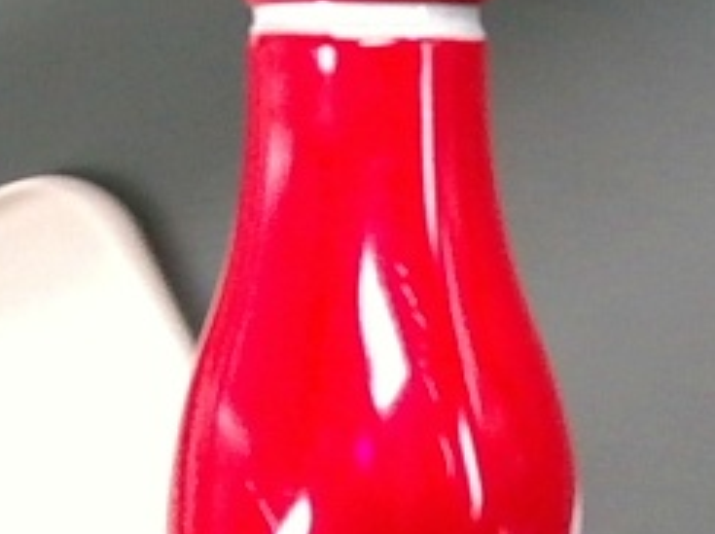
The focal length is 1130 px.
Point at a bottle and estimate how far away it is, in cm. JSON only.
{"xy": [375, 494], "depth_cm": 11.9}
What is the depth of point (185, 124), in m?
0.396
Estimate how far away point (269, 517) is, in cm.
12.1
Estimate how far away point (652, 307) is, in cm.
39.3
